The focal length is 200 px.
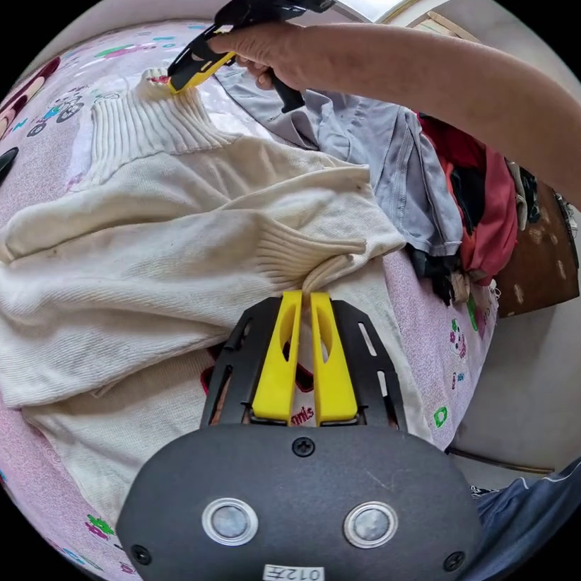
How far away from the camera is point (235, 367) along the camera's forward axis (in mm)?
76

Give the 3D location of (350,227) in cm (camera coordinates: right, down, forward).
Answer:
(8.2, -8.7, 25.6)

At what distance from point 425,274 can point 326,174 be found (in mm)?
267

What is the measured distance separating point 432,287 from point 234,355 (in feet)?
1.506

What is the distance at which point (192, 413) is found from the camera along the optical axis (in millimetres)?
127

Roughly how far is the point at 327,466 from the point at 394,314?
292mm

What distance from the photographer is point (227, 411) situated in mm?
60

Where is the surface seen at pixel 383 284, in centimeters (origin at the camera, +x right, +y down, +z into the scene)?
(13.6, -1.0, 27.3)

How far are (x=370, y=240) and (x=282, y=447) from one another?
0.261m

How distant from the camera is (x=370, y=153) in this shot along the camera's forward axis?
35.4 centimetres

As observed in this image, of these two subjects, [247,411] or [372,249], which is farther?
[372,249]

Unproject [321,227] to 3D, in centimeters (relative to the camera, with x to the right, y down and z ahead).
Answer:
(3.7, -7.6, 23.3)

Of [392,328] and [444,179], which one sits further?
[444,179]

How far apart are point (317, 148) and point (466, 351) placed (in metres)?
0.641

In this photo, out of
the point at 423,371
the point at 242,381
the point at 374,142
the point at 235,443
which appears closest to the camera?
the point at 235,443

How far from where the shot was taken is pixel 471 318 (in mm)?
498

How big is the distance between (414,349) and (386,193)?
309mm

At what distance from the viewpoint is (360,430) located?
0.159ft

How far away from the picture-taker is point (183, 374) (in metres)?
0.135

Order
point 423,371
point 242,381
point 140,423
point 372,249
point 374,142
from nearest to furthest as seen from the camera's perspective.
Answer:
point 242,381, point 140,423, point 372,249, point 423,371, point 374,142

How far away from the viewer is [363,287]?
0.254 metres

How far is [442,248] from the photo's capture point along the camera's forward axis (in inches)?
13.26
